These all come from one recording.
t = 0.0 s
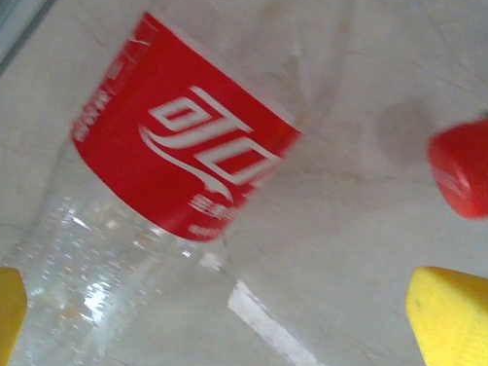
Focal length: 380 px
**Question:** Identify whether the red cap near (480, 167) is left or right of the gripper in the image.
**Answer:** right

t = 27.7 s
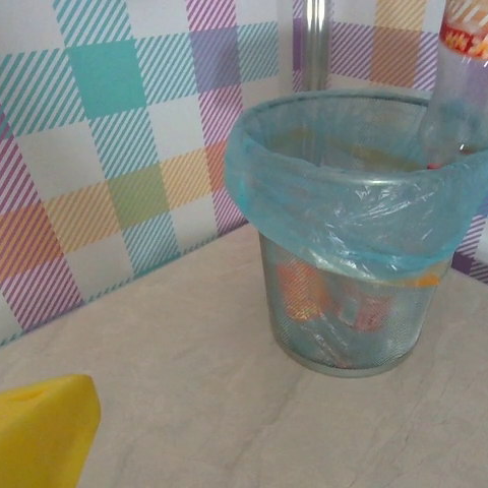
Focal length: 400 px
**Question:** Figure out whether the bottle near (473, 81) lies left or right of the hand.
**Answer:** right

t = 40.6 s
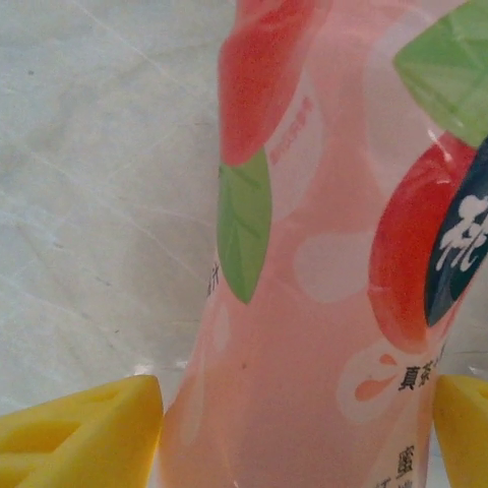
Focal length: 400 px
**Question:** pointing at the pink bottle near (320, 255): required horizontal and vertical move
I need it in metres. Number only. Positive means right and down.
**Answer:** [0.003, -0.045]

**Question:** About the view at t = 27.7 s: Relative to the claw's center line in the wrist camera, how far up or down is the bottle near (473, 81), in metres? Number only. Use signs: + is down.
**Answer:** -0.052

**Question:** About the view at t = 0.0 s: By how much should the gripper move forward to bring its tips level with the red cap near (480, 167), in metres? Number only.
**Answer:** 0.027

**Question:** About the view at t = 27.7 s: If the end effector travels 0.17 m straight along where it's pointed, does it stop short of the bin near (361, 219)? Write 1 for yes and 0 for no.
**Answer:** 1

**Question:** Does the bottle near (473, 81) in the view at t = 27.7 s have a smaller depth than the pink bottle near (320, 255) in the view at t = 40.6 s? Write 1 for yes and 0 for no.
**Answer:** 0

